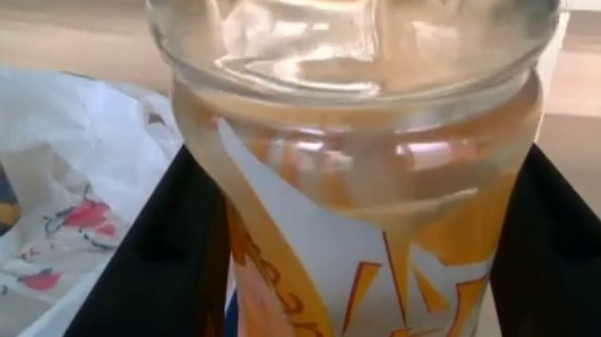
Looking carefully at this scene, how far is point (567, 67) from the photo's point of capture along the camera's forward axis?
0.52 metres

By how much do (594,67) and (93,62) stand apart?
57.3cm

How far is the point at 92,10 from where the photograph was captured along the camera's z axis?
574 mm

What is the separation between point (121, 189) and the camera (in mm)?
435

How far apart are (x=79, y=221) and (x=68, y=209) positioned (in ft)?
0.06

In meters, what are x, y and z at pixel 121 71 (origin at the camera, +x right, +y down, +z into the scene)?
(-0.219, -0.119, 0.619)

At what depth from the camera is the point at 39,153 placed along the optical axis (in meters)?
0.46

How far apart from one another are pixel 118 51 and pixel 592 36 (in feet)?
1.73

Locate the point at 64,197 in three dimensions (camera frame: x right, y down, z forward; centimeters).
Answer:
(-20.3, 2.4, 44.5)

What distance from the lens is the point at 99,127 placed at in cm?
45.4

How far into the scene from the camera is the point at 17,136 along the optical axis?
18.17 inches

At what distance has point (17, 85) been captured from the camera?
17.64 inches

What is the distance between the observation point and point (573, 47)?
1.661ft

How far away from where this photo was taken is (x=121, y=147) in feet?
1.46

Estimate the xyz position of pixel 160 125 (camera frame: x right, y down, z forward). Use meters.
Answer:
(-0.118, -0.036, 0.430)
